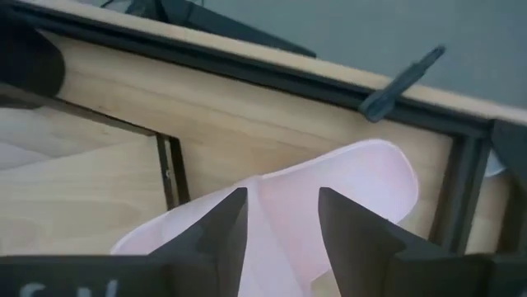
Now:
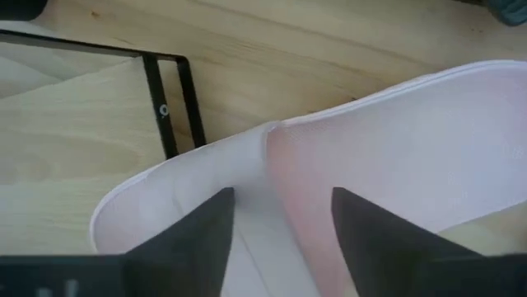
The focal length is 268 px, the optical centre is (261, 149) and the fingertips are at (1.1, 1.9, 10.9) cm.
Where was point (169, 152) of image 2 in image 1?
[170, 205]
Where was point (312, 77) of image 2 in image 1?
[267, 151]
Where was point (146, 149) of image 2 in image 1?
[149, 206]
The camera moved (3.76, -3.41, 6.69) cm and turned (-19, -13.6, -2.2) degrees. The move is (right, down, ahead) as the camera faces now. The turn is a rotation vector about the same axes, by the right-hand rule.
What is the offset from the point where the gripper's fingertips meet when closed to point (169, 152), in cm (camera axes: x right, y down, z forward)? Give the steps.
Match in image 1: (170, 205)
Lens distortion: small
Corrected for the turn = (170, 205) rotated by (19, 13.6, 2.2) degrees = (238, 112)
Disparity in x = 238 - 169 = 69 px
Pixels from centre = 238 - 261 = -23 px
Depth = (focal length * move right - pixels from centre * move ahead) / disparity = (268 * 3.76 - (-23) * 6.69) / 69 = (1007.68 - (-153.87)) / 69 = 1161.55 / 69 = 16.8 cm
Right of the camera = (x - centre x) * depth / focal length = (169 - 261) * 16.8 / 268 = -5.8 cm
Down from the camera = (y - centre y) * depth / focal length = (152 - 149) * 16.8 / 268 = 0.2 cm
Offset = (right, down, depth) - fingertips = (-5.8, 0.2, 16.8) - (1.1, 1.9, 10.9) = (-6.9, -1.7, 5.9) cm
Would the fingertips close on that exact spot? no
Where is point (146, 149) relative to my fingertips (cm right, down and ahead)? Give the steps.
Match in image 1: (149, 206)
Lens distortion: small
Corrected for the turn = (149, 206) rotated by (19, 13.6, 2.2) degrees = (219, 112)
Disparity in x = 219 - 146 = 73 px
Pixels from centre = 219 - 261 = -42 px
Depth = (focal length * move right - pixels from centre * move ahead) / disparity = (268 * 3.76 - (-42) * 6.69) / 73 = (1007.68 - (-280.98)) / 73 = 1288.66 / 73 = 17.7 cm
Right of the camera = (x - centre x) * depth / focal length = (146 - 261) * 17.7 / 268 = -7.6 cm
Down from the camera = (y - centre y) * depth / focal length = (149 - 149) * 17.7 / 268 = 0.0 cm
Offset = (right, down, depth) - fingertips = (-7.6, 0.0, 17.7) - (1.1, 1.9, 10.9) = (-8.7, -1.9, 6.8) cm
Would the fingertips close on that exact spot? no
